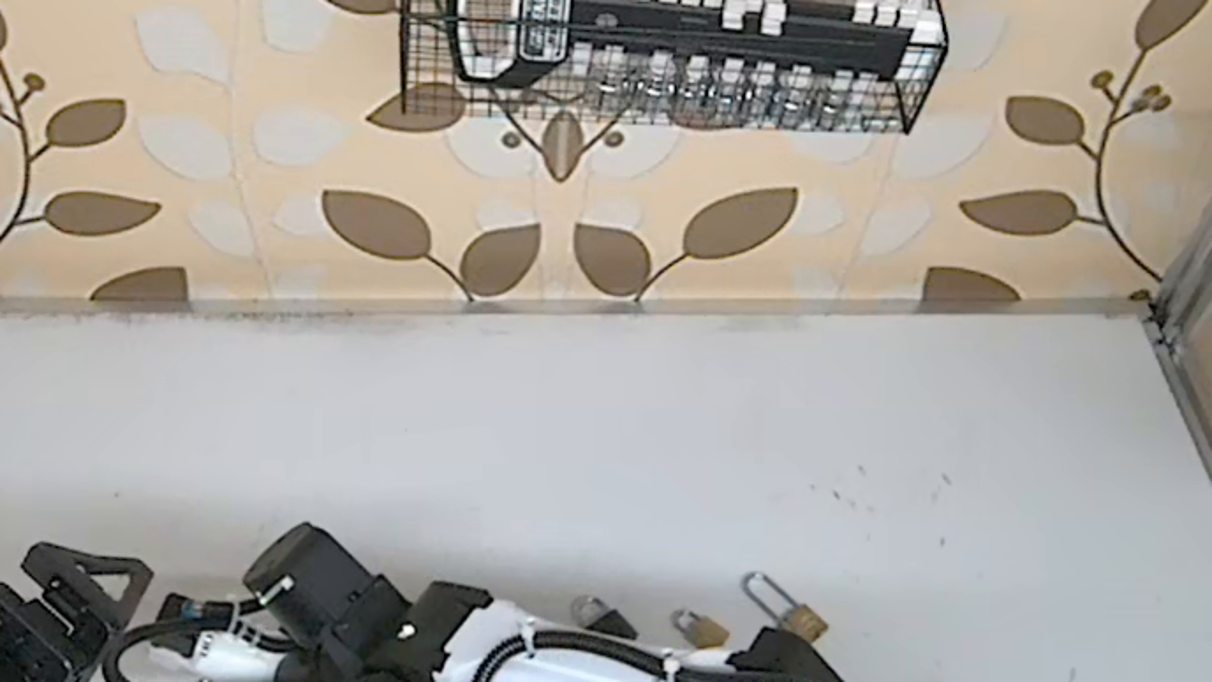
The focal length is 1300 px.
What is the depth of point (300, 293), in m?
1.270
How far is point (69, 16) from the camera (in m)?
1.034
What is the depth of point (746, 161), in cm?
113.9
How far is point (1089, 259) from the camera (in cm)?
122.0
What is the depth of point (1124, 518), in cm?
109.0
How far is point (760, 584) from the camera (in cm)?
102.9
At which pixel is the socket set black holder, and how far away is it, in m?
(714, 23), 0.839 m
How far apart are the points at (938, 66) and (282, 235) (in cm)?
60.4
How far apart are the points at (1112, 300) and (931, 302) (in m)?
0.174
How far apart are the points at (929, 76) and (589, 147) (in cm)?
33.8
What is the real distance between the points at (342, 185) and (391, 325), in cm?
14.3
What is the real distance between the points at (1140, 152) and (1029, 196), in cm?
9.4
